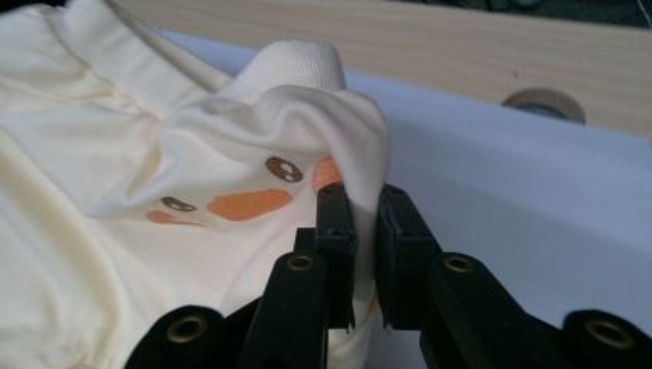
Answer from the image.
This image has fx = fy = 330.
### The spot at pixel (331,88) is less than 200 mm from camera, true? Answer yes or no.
yes

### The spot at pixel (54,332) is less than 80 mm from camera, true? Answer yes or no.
no

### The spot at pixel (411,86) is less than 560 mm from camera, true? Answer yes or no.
yes

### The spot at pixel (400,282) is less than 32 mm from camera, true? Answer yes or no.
no

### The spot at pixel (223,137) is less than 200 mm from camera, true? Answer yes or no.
yes

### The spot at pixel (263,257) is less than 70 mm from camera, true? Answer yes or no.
no

